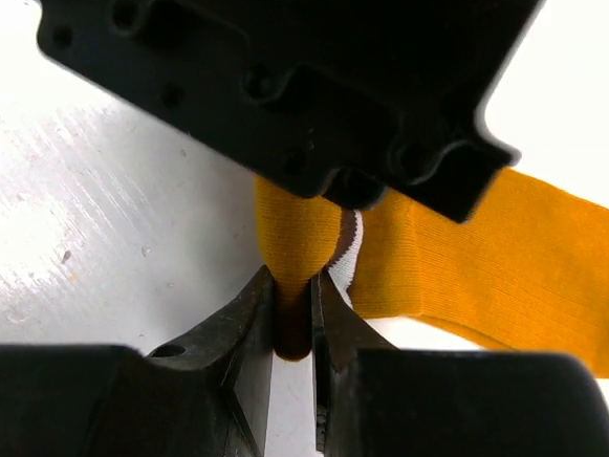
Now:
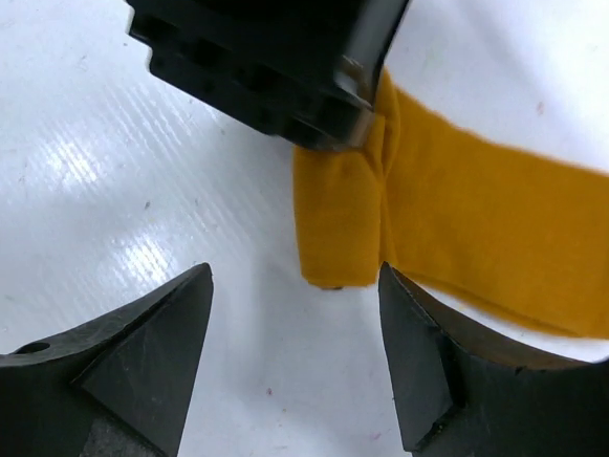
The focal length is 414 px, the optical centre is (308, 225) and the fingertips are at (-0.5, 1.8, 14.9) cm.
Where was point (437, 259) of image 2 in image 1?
[460, 302]
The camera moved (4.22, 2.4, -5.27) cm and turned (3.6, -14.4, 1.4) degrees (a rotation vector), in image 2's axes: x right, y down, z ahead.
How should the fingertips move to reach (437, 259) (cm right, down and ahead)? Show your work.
Match in image 1: (460, 302)
Lens distortion: small
Corrected for the turn = (460, 302) rotated by (-3.6, 14.4, -1.4) degrees = (599, 337)
Disparity in x = 599 - 437 = 162 px
Pixels from centre = 599 - 308 = 291 px
Depth = (focal length × move right - pixels from centre × move ahead) / disparity = (414 × 4.22 - 291 × (-5.27)) / 162 = (1747.08 - (-1533.57)) / 162 = 3280.65 / 162 = 20.3 cm
Right of the camera = (x - centre x) × depth / focal length = (437 - 308) × 20.3 / 414 = 6.3 cm
Down from the camera = (y - centre y) × depth / focal length = (259 - 225) × 20.3 / 414 = 1.7 cm
Offset = (right, down, depth) - fingertips = (6.3, 1.7, 20.3) - (-0.5, 1.8, 14.9) = (6.8, -0.1, 5.4) cm
Is that point where the fingertips would close? no
